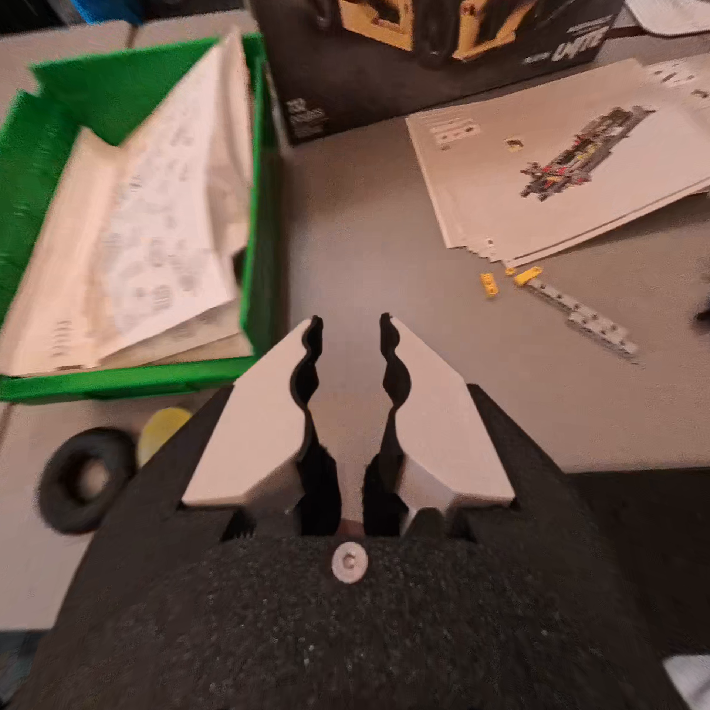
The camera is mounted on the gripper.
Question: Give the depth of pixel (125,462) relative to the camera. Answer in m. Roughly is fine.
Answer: 0.23 m

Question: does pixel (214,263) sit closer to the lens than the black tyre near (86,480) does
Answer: yes

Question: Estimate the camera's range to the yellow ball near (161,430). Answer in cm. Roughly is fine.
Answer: 22 cm

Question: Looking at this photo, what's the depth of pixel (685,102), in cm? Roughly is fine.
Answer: 32 cm

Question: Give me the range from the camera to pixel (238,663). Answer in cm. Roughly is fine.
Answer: 4 cm

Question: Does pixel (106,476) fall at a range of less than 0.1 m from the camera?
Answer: no

